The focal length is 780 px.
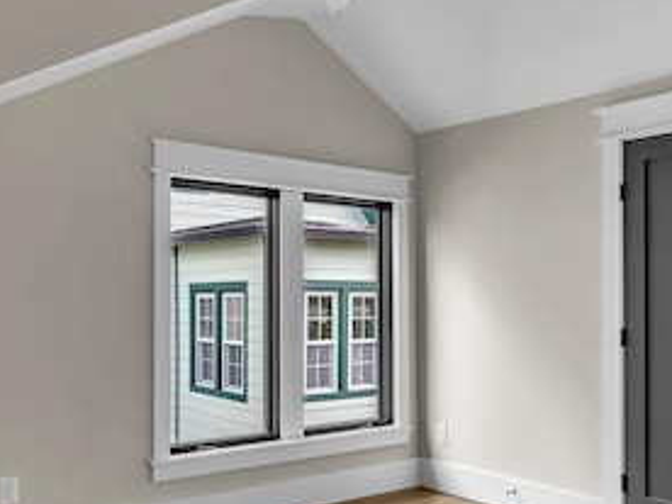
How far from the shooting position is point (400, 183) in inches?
196

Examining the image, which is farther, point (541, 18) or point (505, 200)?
point (505, 200)

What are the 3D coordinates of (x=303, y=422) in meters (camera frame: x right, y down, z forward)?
(-0.20, 0.98, 4.43)

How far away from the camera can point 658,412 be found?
3.88 metres

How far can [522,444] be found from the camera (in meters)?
4.40

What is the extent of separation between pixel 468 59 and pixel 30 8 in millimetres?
2349

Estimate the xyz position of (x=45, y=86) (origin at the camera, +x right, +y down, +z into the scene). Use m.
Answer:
(-1.26, -0.71, 3.36)

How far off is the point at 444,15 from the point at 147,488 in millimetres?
2813

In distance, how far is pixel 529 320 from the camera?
4422mm

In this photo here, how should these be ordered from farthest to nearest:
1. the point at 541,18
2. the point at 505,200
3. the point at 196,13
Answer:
1. the point at 505,200
2. the point at 541,18
3. the point at 196,13

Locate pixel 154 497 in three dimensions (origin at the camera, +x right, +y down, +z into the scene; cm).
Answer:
(-92, 124, 382)

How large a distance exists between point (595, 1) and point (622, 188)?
95 centimetres

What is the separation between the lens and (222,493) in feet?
13.3

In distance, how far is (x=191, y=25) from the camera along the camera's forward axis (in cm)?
350

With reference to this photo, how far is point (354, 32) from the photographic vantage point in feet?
14.8

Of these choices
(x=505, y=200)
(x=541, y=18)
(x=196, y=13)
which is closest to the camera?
(x=196, y=13)

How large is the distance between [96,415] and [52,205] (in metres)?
1.01

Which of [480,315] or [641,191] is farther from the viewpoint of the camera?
[480,315]

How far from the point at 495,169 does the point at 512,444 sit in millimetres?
1582

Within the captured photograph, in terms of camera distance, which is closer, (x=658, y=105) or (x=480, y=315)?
(x=658, y=105)

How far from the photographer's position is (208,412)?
4.22 m

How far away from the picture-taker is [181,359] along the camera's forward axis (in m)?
4.09

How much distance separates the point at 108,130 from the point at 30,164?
428 millimetres
